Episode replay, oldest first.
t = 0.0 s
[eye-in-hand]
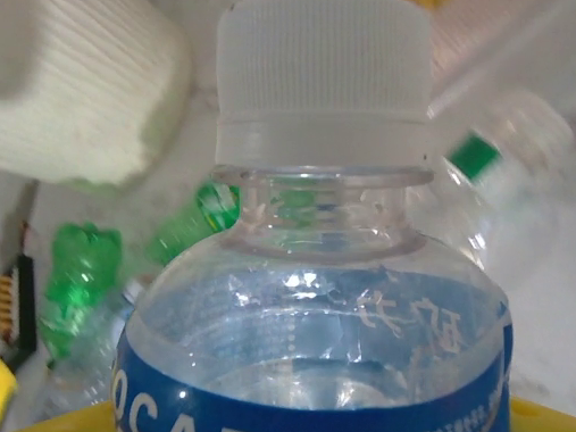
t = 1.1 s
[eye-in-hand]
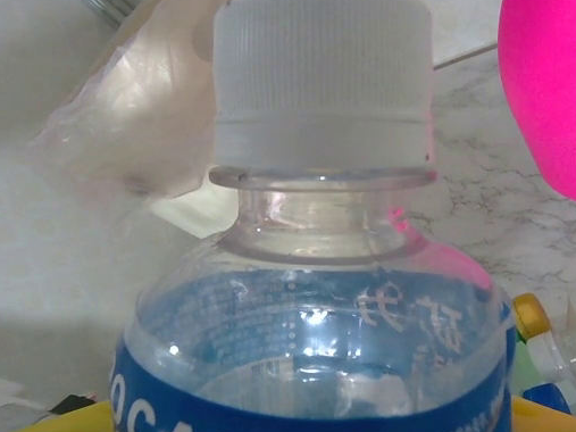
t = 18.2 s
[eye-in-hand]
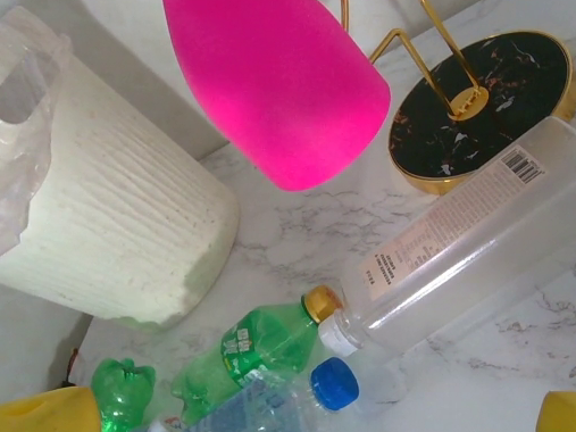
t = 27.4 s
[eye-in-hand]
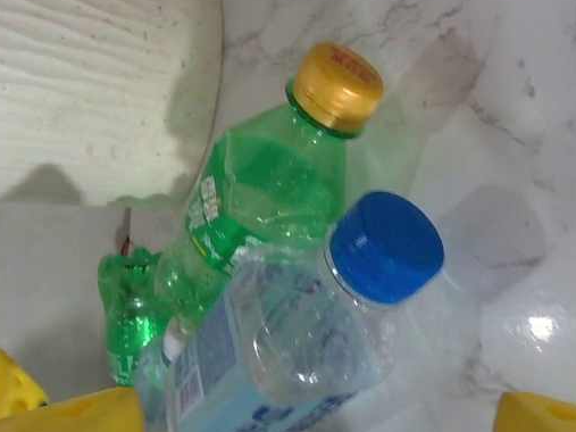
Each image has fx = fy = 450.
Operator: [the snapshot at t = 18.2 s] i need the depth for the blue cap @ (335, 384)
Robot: 28.3 cm
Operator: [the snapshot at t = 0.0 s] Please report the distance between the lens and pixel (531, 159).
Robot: 20.6 cm
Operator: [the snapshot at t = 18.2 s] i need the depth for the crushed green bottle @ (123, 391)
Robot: 44.0 cm
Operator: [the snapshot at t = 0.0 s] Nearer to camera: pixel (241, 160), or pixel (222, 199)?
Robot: pixel (241, 160)
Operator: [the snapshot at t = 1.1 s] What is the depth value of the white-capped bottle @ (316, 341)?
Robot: 6.3 cm
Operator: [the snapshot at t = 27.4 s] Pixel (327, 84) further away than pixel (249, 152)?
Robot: no
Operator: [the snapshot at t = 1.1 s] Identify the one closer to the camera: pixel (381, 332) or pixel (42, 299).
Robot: pixel (381, 332)
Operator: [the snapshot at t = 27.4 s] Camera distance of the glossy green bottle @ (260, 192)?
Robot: 16.8 cm
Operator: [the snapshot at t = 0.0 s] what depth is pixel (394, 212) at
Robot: 8.1 cm
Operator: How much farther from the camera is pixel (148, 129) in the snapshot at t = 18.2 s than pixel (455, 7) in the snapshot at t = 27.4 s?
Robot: 35.0 cm
